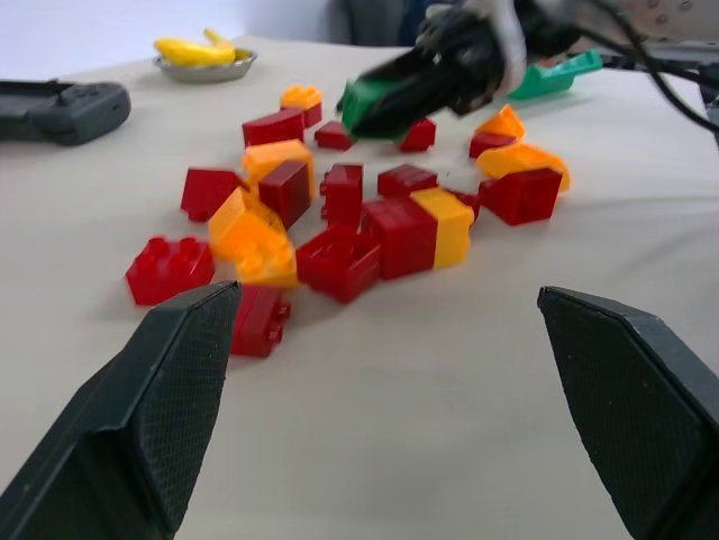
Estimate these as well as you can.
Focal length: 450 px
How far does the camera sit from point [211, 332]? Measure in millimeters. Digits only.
84
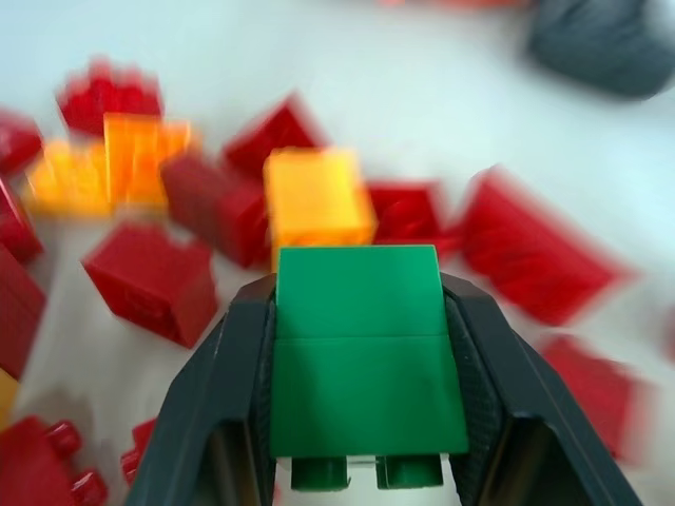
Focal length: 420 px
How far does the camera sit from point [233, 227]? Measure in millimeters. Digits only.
156
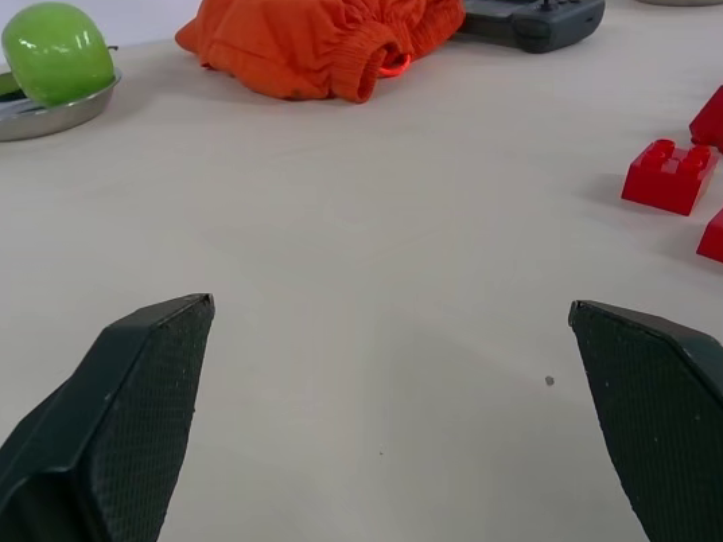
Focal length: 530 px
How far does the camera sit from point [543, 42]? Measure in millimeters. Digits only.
475
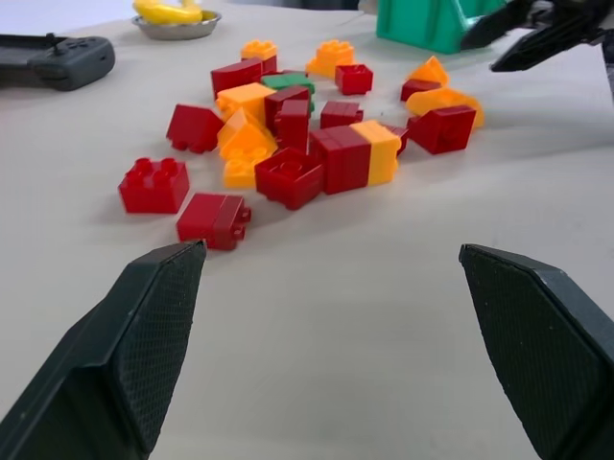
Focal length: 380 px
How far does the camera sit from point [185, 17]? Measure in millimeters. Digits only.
584
